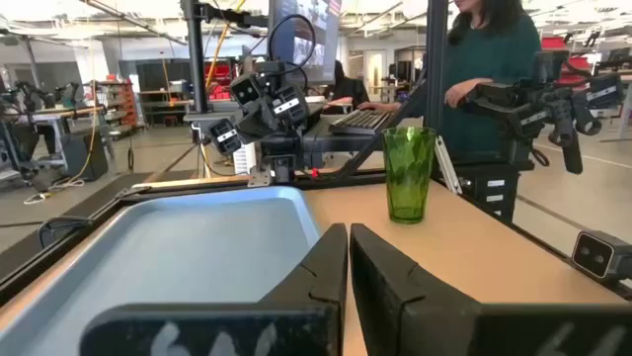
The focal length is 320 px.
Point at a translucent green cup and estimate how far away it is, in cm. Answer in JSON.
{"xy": [409, 141], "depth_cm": 54.0}
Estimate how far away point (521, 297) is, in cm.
36.5
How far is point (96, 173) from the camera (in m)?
3.87
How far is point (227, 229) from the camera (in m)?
0.58
